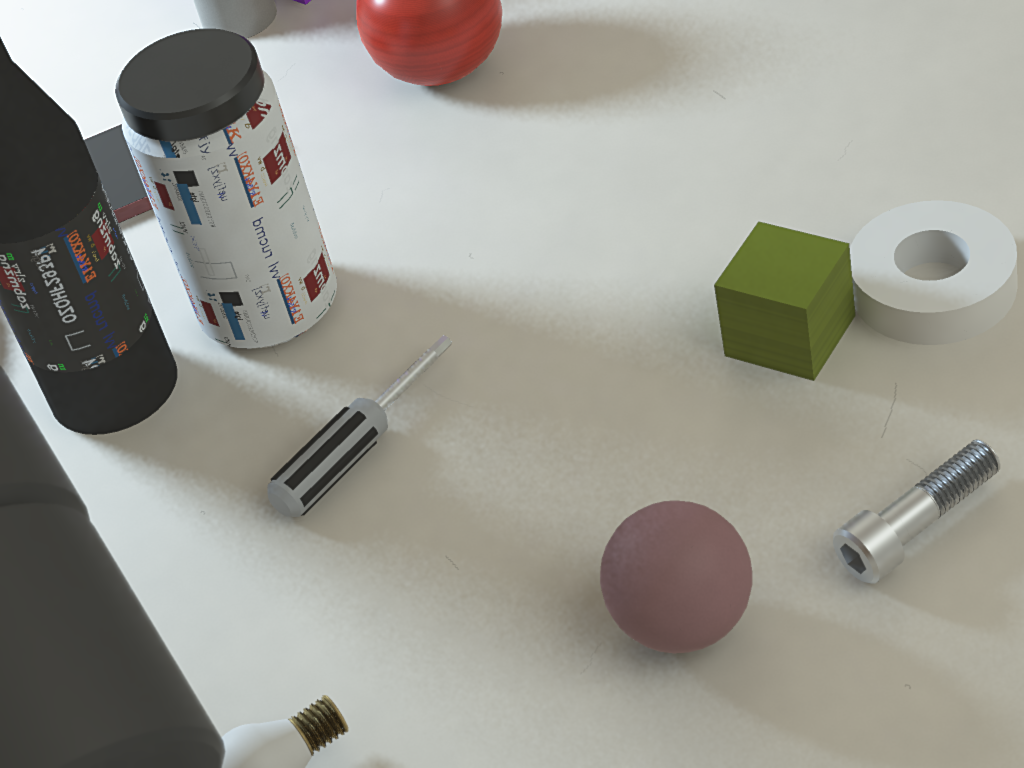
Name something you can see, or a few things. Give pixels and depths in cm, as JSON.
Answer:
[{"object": "ball", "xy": [676, 576], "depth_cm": 74.4}, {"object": "jar", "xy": [226, 187], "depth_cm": 87.3}]

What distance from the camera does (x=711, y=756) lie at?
2.452ft

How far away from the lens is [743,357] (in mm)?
883

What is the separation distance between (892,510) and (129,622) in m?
0.434

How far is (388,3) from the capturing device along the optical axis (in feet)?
3.341

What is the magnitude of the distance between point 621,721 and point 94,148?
1.520ft

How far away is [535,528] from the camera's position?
0.839 metres

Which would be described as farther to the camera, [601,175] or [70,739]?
[601,175]

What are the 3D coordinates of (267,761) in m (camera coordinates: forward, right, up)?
(0.746, -0.088, -0.136)

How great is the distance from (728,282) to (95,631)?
19.47 inches

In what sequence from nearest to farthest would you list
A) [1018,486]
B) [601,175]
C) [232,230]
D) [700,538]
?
[700,538], [1018,486], [232,230], [601,175]

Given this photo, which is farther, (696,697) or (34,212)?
(34,212)

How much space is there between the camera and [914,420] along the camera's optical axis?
2.767 ft

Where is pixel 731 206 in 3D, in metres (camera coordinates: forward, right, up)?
(0.956, 0.101, 0.082)

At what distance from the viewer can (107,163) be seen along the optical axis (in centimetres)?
105.3

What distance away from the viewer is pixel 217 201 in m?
0.877

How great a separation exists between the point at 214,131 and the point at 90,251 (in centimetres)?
7.2

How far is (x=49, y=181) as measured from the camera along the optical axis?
32.75 inches
